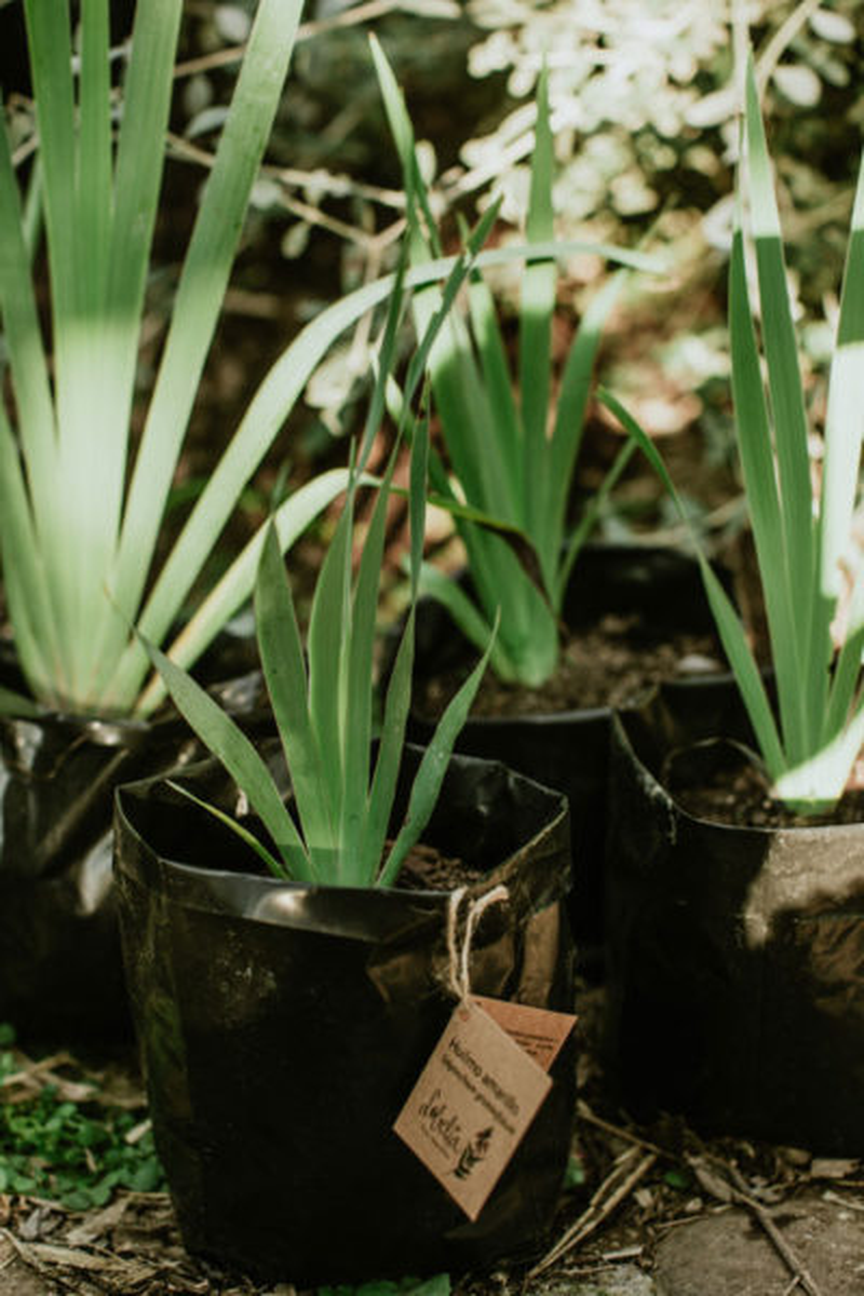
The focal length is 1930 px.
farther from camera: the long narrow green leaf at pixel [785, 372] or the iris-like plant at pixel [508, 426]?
the iris-like plant
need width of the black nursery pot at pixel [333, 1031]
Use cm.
15.3 cm
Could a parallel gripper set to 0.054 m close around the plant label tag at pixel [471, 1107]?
yep
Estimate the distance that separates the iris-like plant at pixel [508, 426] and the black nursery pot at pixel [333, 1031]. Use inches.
13.1 in
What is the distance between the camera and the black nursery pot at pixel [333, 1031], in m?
0.665 m
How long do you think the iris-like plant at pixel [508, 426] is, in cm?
28.0 cm
